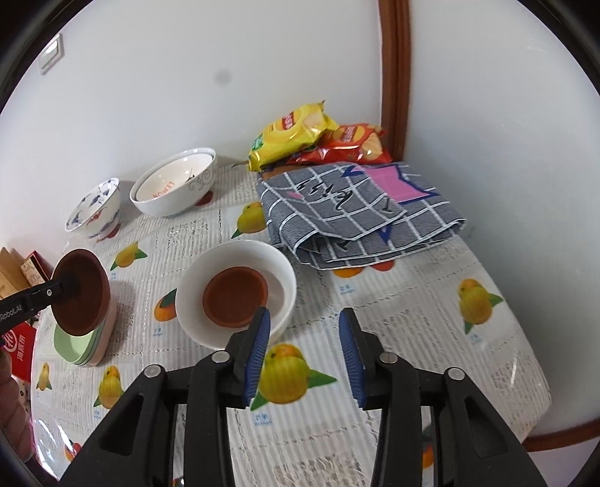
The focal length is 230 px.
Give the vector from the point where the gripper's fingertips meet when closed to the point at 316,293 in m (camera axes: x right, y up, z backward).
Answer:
(0.013, -0.007, -0.139)

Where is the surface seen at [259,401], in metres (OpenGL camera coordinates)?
(-0.044, -0.143, -0.192)

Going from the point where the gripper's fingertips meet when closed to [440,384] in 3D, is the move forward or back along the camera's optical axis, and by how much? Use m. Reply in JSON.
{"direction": "back", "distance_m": 0.068}

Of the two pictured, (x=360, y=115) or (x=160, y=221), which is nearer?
(x=160, y=221)

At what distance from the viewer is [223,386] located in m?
0.064

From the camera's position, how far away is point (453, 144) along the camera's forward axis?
369mm

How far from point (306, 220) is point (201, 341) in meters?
0.165

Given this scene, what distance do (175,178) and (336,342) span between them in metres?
0.479

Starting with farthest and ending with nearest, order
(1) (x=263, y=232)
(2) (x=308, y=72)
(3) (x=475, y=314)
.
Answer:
1. (2) (x=308, y=72)
2. (1) (x=263, y=232)
3. (3) (x=475, y=314)

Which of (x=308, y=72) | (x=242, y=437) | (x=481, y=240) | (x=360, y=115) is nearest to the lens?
(x=242, y=437)

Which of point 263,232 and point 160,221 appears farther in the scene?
point 160,221

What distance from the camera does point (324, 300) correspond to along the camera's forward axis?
0.856 feet

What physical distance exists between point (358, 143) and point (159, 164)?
1.443 ft

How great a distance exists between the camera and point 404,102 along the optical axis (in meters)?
0.445

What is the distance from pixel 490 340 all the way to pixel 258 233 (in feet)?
1.158

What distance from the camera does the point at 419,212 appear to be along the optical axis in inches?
11.55

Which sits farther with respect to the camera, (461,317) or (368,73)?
(368,73)

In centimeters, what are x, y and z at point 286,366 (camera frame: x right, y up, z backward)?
(-1.8, -11.3, -21.5)

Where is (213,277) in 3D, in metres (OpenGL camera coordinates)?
(-0.100, -0.024, -0.242)

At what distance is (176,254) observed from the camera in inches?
12.85

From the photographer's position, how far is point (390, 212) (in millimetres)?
303

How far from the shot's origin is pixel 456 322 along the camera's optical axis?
22.2 centimetres

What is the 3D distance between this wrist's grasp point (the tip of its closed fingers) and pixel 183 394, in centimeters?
8.2

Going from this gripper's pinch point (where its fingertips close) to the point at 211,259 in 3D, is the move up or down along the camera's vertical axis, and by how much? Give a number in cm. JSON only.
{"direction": "up", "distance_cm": 3.3}

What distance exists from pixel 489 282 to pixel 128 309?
0.522 meters

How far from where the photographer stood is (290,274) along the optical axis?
0.219 m

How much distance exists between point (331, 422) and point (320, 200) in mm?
280
